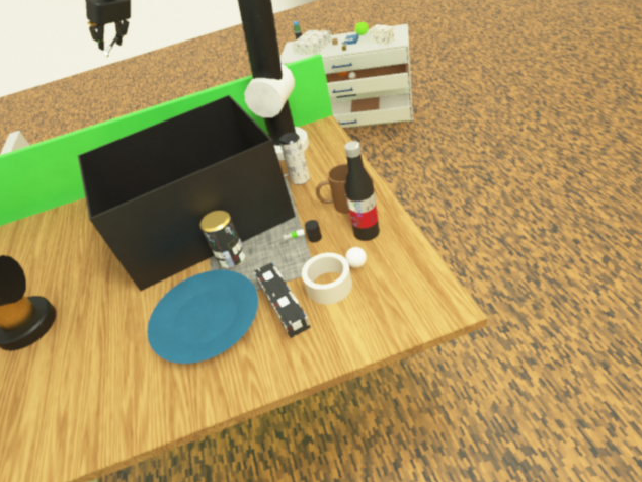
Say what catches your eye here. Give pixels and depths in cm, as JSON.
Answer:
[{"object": "box", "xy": [283, 300], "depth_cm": 89.5}, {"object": "can", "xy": [295, 158], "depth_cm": 116.6}, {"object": "ball", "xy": [355, 257], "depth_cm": 94.3}]

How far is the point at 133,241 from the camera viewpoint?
37.96 inches

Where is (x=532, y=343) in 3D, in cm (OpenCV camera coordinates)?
(75.6, 36.8, 164.3)

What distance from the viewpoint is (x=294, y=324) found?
851mm

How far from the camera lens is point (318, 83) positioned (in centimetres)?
143.2

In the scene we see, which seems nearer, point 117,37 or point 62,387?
point 62,387

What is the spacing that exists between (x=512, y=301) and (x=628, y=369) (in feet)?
1.39

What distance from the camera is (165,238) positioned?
39.21 inches

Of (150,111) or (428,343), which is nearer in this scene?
(428,343)

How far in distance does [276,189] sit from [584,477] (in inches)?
47.18

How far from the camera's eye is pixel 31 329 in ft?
3.20

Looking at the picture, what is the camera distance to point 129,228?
94.3cm

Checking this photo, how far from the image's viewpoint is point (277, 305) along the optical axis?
0.89 metres

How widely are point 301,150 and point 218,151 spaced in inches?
9.96

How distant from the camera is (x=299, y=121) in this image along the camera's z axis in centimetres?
149.2

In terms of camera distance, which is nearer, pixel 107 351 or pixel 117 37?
pixel 107 351

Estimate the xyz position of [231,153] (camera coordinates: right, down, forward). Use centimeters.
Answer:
(-25.1, -24.6, 128.5)

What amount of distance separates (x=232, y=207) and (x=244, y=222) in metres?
0.06
